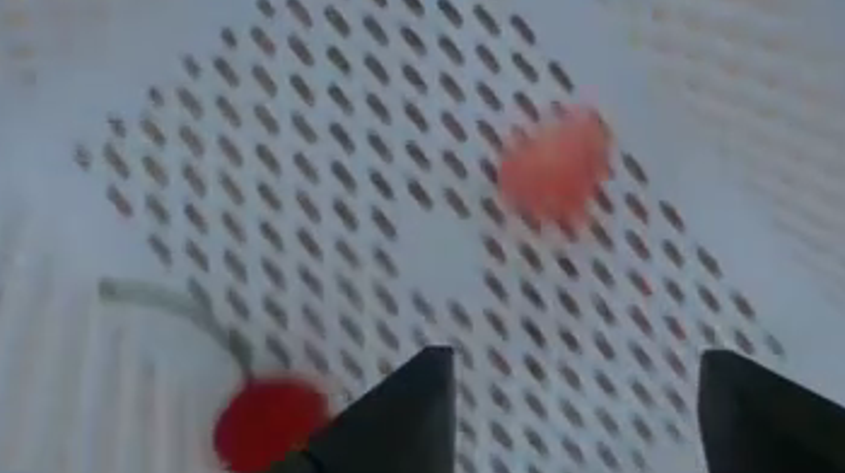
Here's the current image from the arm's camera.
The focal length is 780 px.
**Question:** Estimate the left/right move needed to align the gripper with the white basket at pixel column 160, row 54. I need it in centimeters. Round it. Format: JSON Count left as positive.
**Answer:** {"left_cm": 9}

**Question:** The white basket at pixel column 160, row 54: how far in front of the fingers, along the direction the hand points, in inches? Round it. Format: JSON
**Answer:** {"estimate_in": 3}

